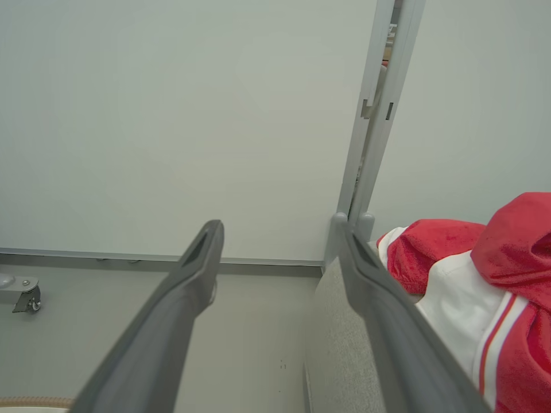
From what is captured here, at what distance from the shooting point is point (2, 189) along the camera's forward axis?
63.8cm

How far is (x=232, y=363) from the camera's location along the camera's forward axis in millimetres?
589

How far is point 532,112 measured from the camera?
0.594 metres

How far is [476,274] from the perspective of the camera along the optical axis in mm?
249

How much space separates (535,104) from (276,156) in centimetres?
55.8

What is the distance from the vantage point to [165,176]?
640 mm

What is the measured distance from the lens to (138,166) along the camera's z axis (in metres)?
0.626

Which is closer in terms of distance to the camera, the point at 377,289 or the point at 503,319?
the point at 377,289

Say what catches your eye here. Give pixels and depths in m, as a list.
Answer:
- seat cushion (338, 343): 0.346 m

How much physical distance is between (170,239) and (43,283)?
1.236 feet

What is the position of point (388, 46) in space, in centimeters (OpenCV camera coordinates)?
(21.7, -30.6, 53.6)

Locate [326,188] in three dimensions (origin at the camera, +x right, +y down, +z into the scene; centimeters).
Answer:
(12.2, -4.3, 67.1)

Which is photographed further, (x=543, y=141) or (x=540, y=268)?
(x=543, y=141)

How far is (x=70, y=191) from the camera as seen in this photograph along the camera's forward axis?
25.57 inches

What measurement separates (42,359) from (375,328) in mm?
768

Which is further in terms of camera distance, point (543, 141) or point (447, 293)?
point (543, 141)

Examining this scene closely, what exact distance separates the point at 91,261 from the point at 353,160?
795 mm

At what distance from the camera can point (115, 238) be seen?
719 mm
